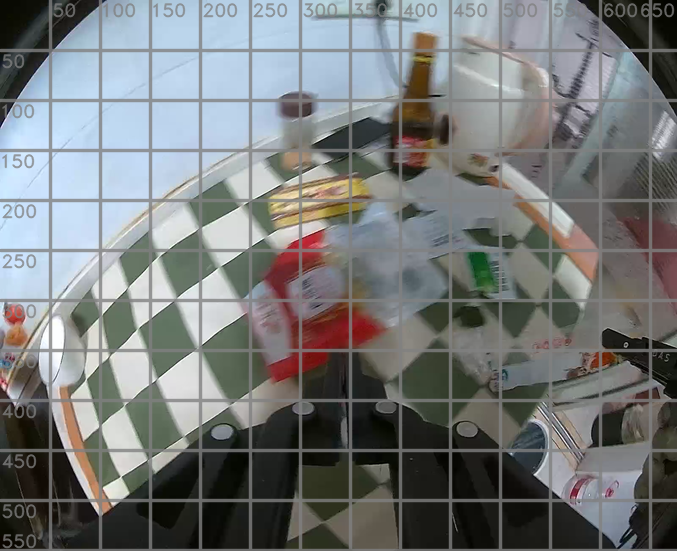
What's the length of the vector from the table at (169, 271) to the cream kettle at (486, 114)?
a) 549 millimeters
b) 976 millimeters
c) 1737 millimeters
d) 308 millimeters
a)
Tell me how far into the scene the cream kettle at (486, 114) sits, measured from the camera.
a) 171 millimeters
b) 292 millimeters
b)
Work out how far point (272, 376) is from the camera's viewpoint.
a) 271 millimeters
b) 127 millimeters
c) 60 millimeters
a)
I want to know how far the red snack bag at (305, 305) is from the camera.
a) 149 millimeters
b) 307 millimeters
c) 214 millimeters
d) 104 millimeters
b)
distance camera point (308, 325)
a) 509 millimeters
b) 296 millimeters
b)
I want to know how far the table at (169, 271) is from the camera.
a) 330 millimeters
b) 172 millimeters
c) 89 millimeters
a)
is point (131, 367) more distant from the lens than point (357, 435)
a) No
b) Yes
b)
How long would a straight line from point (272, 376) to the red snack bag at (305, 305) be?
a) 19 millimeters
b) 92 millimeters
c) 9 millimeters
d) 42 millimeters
b)
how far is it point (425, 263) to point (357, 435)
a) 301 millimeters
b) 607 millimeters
a)
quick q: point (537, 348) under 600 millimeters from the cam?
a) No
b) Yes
b)
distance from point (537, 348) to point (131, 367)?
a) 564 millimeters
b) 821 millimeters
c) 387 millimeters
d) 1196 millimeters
a)
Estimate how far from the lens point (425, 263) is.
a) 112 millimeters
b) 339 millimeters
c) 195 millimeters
b)
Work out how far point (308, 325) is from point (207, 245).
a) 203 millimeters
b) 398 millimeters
a)
